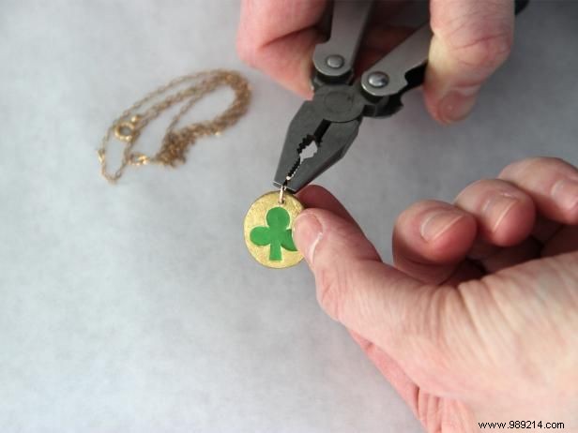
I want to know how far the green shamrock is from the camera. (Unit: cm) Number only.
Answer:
27.6
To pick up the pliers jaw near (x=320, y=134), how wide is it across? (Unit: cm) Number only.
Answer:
1.8
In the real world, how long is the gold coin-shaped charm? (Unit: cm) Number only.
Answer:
2.1
